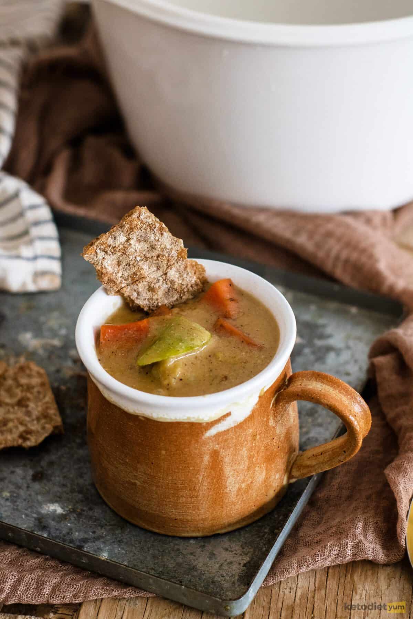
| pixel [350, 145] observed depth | 626 millimeters |
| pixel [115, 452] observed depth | 461 millimeters |
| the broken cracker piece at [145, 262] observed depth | 485 millimeters |
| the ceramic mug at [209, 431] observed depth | 441 millimeters |
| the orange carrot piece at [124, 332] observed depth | 466 millimeters |
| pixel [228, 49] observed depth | 584 millimeters |
